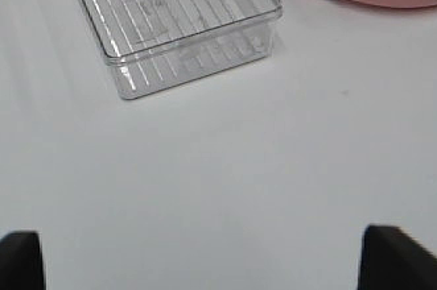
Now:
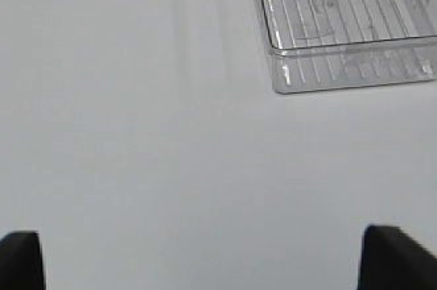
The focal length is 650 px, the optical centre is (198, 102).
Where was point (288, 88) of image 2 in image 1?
[134, 93]
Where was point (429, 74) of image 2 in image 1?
[261, 51]
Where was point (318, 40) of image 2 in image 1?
[154, 40]
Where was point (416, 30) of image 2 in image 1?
[242, 13]
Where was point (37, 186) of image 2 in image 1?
out of view
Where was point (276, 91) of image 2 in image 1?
[123, 98]
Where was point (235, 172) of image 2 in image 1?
[97, 187]
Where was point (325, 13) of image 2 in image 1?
[155, 14]
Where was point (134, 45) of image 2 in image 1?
out of view
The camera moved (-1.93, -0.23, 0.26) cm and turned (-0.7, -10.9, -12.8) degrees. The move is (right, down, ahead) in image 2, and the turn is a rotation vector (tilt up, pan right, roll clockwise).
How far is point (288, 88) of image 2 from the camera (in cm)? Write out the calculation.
In image 1: (134, 93)
Lens distortion: small
Corrected for the turn = (134, 93) rotated by (0.7, 10.9, 12.8) degrees = (261, 85)
Shift in x = 261 - 288 = -27 px
Pixels from centre = 261 - 198 = 63 px
Depth = (focal length * move right - pixels from centre * move ahead) / shift = (650 * (-1.93) - 63 * 0.26) / (-27) = (-1254.5 - 16.38) / (-27) = -1270.88 / (-27) = 47.1 cm
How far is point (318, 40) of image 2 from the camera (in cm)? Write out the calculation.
In image 1: (154, 40)
Lens distortion: small
Corrected for the turn = (154, 40) rotated by (0.7, 10.9, 12.8) degrees = (293, 37)
Shift in x = 293 - 318 = -25 px
Pixels from centre = 293 - 198 = 95 px
Depth = (focal length * move right - pixels from centre * move ahead) / shift = (650 * (-1.93) - 95 * 0.26) / (-25) = (-1254.5 - 24.7) / (-25) = -1279.2 / (-25) = 51.2 cm
